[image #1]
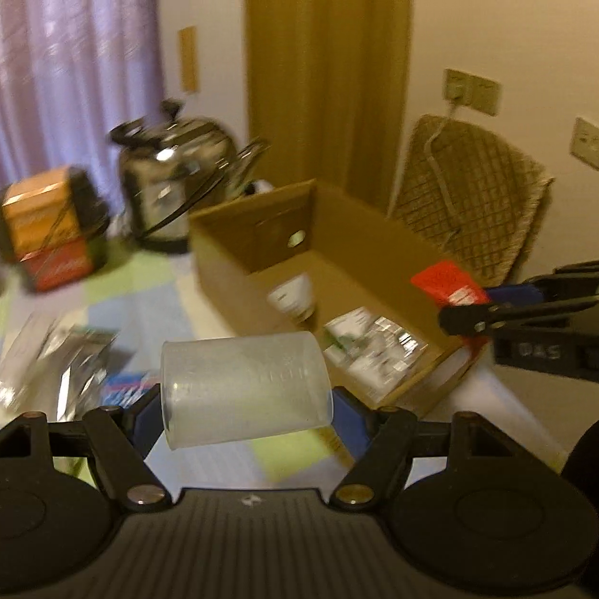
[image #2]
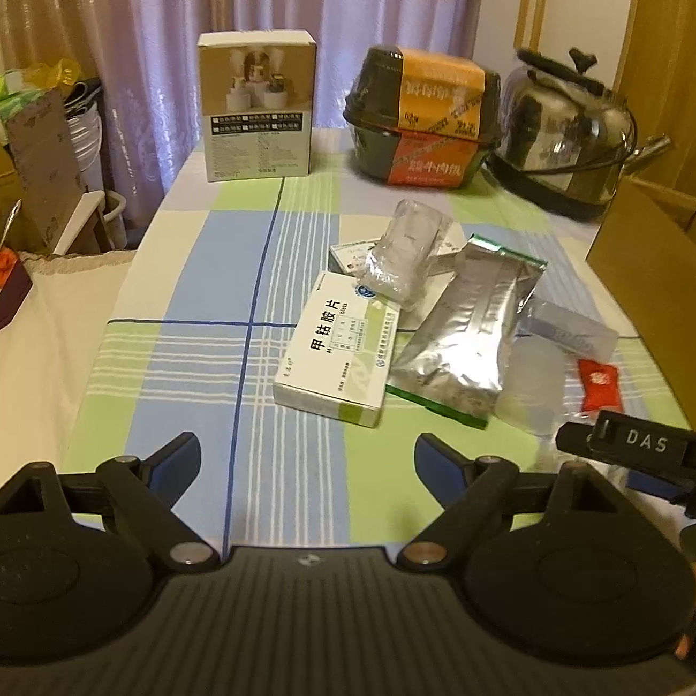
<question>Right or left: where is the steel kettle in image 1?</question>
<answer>left</answer>
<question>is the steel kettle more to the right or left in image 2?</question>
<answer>right</answer>
